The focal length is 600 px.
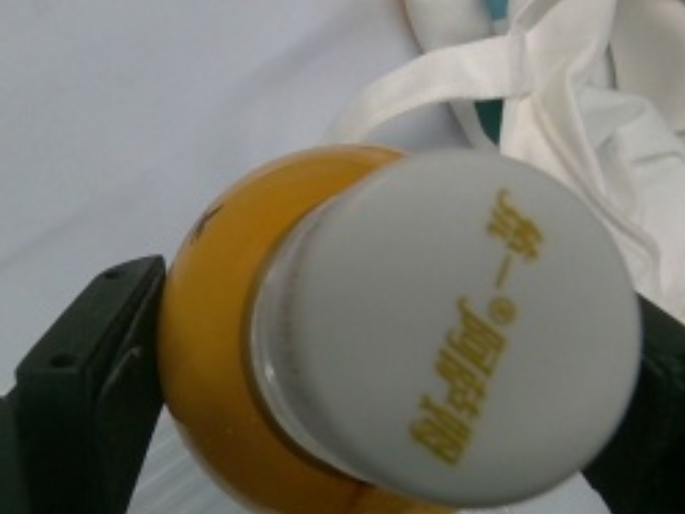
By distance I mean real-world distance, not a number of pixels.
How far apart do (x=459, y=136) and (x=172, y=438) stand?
0.21 meters

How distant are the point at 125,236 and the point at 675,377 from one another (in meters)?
0.25

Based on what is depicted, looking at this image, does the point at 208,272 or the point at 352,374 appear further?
the point at 208,272

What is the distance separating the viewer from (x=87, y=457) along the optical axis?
0.07 meters

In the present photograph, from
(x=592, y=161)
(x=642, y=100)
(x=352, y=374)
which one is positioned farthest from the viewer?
(x=642, y=100)

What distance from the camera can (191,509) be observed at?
0.904ft

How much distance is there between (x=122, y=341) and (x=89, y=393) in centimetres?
1.2

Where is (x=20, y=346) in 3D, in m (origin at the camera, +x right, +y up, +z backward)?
(-0.149, -0.042, -0.264)

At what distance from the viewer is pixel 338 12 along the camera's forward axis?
32.1 cm

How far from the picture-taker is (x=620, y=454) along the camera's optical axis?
0.264 ft

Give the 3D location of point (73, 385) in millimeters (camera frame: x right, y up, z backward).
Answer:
(-30, -14, -65)

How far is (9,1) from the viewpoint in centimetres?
27.9

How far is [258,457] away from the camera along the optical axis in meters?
0.08

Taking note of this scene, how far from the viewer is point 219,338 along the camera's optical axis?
0.08 metres

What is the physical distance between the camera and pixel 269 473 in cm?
7.7

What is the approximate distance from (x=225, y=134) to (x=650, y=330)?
0.819ft

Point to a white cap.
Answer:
(451, 330)

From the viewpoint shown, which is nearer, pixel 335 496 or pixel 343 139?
pixel 335 496
